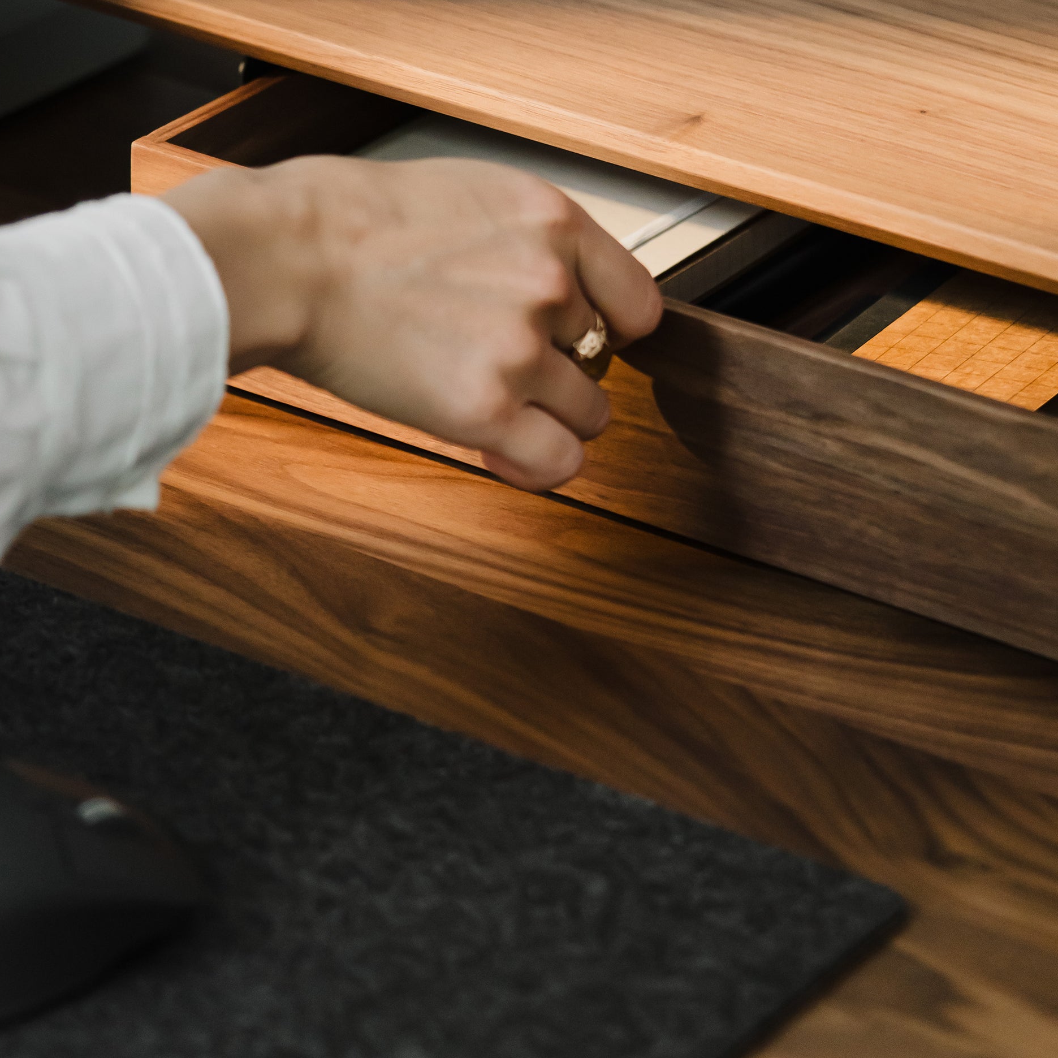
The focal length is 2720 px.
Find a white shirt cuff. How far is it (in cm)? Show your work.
Pixel: (117, 346)
Opposite edges: (117, 195), (120, 505)
Size in the image = sqrt((120 - 117)^2 + (505 - 195)^2) = 310 px
True size ≈ 8.1 cm
Depth = focal length * true size / size in the image = 2720 * 8.1 / 310 = 71.1 cm
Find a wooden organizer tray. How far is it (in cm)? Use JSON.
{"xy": [828, 436], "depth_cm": 80.8}
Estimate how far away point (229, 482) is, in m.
0.896
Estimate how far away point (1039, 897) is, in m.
0.723
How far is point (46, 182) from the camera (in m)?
1.079
